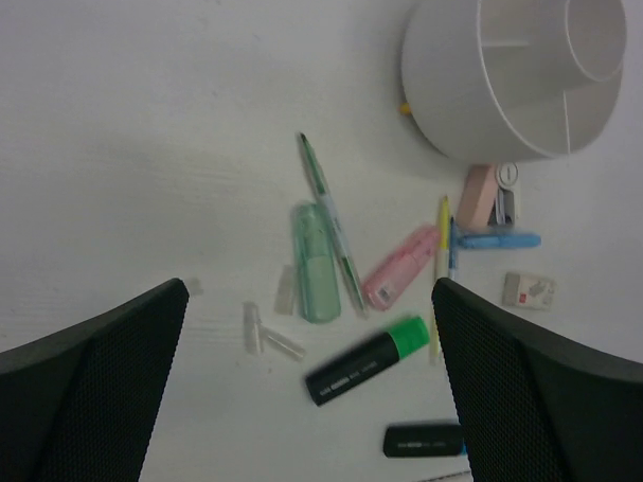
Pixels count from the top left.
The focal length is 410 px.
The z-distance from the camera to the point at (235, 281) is 10.9 inches.
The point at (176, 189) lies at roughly 10.2 inches from the camera.
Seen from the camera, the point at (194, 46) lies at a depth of 10.2 inches.
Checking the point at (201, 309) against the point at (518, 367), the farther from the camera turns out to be the point at (201, 309).
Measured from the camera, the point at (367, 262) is 12.6 inches away.
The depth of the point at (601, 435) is 2.4 inches.
